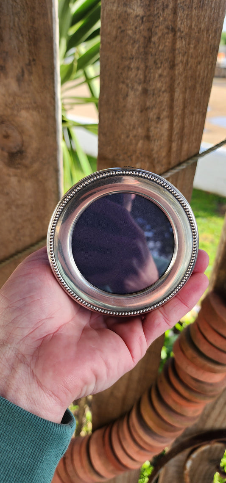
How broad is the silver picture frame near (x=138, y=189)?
Looks like 9.5 cm.

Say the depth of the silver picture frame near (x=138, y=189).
I'd say 25.5 cm.

